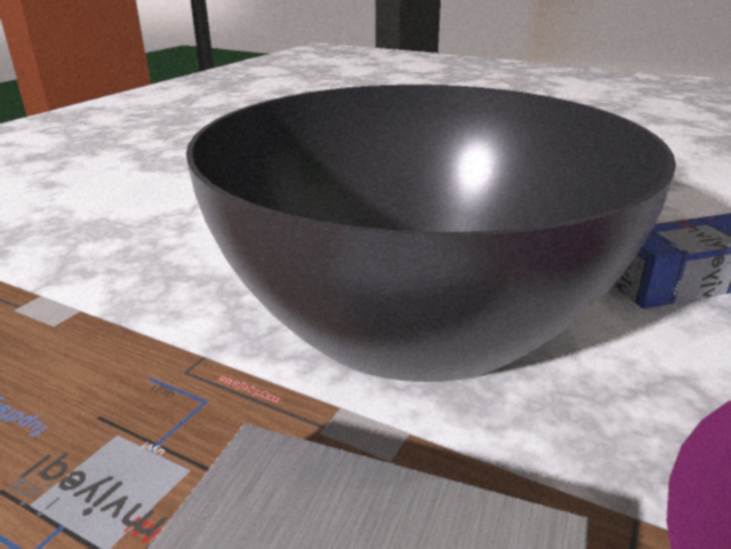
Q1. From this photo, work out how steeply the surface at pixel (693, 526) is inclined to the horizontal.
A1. 15°

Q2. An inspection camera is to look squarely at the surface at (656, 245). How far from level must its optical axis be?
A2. 90°

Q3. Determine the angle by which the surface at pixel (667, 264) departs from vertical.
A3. 0°

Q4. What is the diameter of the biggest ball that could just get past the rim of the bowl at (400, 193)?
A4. 17 cm

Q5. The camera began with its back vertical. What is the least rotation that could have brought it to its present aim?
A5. 29°

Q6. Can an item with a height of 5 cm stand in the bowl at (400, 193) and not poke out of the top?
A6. yes

